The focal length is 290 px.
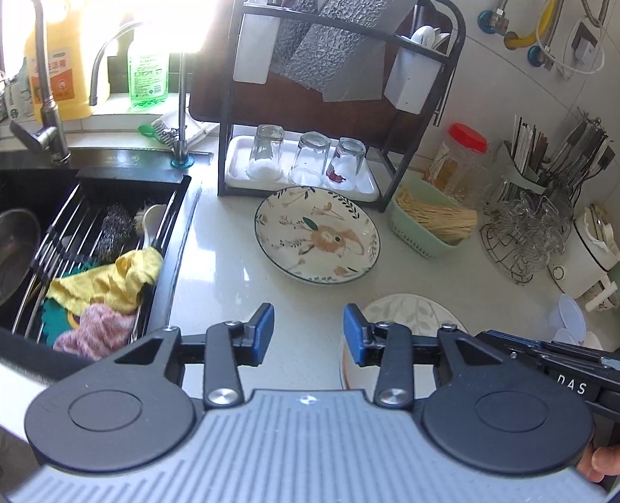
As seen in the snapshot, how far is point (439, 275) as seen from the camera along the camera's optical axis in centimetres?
45.6

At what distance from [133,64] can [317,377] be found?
0.638m

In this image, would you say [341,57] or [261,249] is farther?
[261,249]

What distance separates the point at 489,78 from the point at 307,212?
49.2 centimetres

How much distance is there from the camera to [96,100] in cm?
28.0

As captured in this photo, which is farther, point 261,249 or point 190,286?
point 261,249

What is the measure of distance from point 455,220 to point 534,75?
453mm

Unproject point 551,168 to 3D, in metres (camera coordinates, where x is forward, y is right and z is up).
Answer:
(0.574, 0.652, 0.205)

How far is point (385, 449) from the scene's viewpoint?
4.4cm

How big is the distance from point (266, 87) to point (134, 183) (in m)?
0.275

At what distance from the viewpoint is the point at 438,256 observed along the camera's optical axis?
18.08 inches

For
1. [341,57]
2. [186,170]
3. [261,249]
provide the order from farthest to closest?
1. [186,170]
2. [261,249]
3. [341,57]

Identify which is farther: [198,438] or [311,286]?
[311,286]

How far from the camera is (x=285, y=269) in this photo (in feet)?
1.170

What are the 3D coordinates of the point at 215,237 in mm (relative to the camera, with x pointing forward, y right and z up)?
(399, -134, 9)

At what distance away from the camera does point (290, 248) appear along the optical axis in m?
0.411

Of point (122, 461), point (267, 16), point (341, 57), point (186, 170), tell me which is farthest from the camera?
point (186, 170)

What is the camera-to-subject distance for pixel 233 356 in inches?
3.14

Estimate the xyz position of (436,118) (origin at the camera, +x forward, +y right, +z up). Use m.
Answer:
(0.502, 0.245, 0.246)

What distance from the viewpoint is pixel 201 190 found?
1.480 feet

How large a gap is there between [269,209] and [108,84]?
531mm

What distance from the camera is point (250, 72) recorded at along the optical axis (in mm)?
320

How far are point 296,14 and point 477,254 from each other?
1.706 ft
